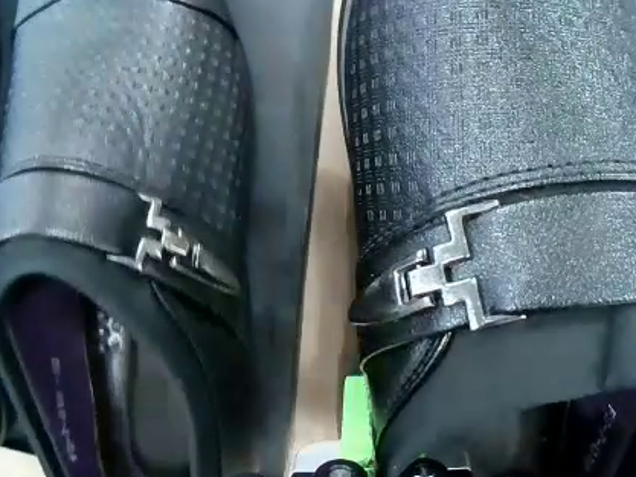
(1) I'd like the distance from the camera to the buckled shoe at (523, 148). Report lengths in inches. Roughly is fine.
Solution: about 4 in
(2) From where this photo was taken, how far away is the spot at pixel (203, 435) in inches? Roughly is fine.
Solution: about 6 in
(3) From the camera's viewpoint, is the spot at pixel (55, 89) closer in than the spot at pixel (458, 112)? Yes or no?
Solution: no
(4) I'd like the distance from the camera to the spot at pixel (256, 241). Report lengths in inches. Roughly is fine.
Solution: about 9 in
